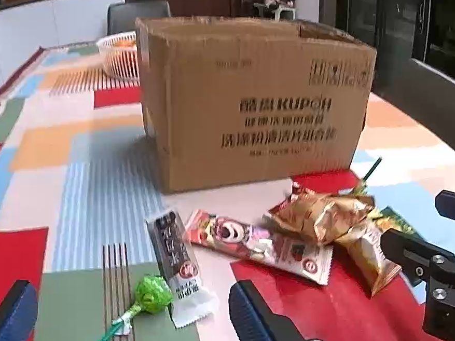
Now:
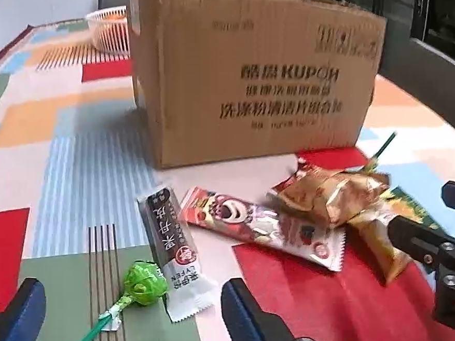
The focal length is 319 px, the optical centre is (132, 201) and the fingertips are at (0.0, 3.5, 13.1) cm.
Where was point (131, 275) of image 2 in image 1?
[140, 287]
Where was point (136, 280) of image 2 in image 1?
[145, 291]
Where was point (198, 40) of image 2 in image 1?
[202, 78]
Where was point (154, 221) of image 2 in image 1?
[161, 240]
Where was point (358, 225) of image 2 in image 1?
[346, 243]
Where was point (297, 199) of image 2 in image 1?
[289, 220]
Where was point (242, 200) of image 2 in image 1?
[239, 221]
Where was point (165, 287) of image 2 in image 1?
[170, 298]
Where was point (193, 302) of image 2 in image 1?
[194, 310]
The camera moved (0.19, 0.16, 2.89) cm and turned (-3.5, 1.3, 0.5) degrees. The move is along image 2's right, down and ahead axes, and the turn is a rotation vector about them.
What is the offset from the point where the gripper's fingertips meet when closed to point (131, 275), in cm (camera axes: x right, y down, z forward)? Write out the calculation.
Same point in image 1: (140, 287)
Lens distortion: small
Corrected for the turn = (140, 287) rotated by (3.5, -1.3, -0.5) degrees = (133, 266)
Shift in y = 266 - 275 = -9 px, too small to triangulate
Depth ≈ 17.6 cm
Right of the camera = (x - centre x) × depth / focal length = (131 - 132) × 17.6 / 319 = -0.1 cm
Down from the camera = (y - centre y) × depth / focal length = (275 - 201) × 17.6 / 319 = 4.1 cm
From the fingertips = (right, down, depth) - fingertips = (-0.1, 4.1, 17.6) - (0.0, 3.5, 13.1) = (-0.1, 0.6, 4.5) cm
Between the fingers? no
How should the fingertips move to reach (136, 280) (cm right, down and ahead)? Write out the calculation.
Same point in image 1: (145, 291)
Lens distortion: too large to triangulate
Depth ≈ 17.2 cm
Right of the camera = (x - centre x) × depth / focal length = (136 - 132) × 17.2 / 319 = 0.2 cm
Down from the camera = (y - centre y) × depth / focal length = (280 - 201) × 17.2 / 319 = 4.3 cm
From the fingertips = (right, down, depth) - fingertips = (0.2, 4.3, 17.2) - (0.0, 3.5, 13.1) = (0.2, 0.8, 4.1) cm
Between the fingers? no
